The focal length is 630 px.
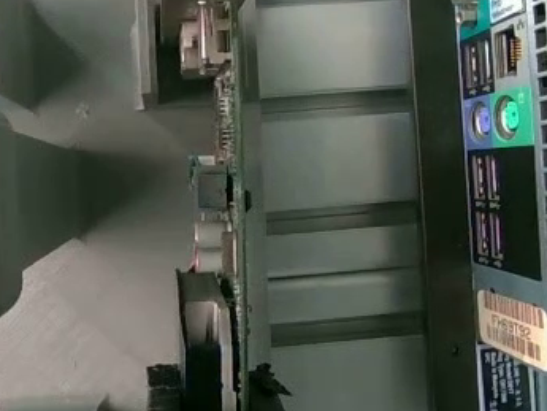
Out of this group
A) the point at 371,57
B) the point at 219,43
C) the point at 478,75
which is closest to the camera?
the point at 219,43

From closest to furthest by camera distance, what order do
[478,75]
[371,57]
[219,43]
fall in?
1. [219,43]
2. [478,75]
3. [371,57]

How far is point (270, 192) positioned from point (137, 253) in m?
0.05

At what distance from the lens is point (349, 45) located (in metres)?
0.23

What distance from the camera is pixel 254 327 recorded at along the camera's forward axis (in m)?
0.22

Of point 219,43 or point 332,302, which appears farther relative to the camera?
point 332,302

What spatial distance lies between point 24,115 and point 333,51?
0.11m

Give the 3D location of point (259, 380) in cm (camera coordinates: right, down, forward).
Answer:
(-0.4, 4.0, 14.4)

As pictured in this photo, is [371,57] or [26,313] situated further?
[371,57]

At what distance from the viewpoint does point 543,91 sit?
174mm

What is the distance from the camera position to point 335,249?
22.9 cm

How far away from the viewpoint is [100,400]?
0.701 feet

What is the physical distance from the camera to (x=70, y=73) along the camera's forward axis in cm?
20.7

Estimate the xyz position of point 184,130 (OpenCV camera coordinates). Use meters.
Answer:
(-0.031, -0.026, 0.215)

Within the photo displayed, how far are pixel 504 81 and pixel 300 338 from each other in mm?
108

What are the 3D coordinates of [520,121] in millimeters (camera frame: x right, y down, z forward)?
(68, -23, 184)

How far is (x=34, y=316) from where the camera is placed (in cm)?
20.8

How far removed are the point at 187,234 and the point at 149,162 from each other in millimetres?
28

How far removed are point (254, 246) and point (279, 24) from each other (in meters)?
0.08

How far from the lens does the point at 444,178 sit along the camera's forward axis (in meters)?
0.21

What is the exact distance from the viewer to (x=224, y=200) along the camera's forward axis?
14.4cm

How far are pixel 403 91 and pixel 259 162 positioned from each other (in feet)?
0.19
